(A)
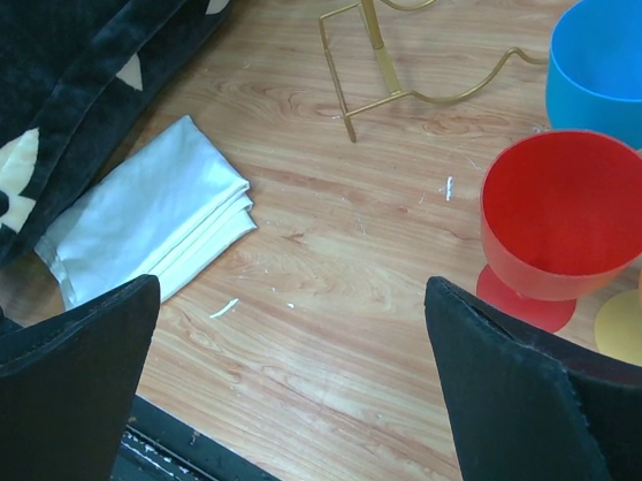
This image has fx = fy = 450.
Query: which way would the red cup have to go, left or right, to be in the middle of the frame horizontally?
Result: left
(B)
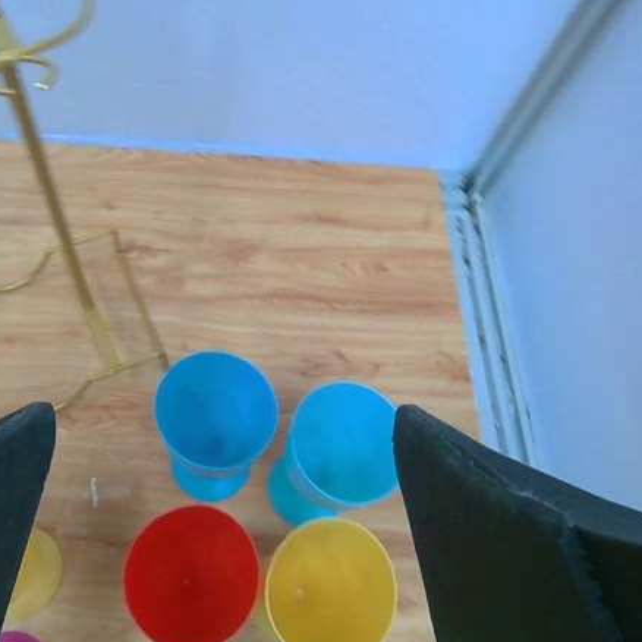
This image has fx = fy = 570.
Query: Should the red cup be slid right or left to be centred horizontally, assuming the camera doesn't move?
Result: right
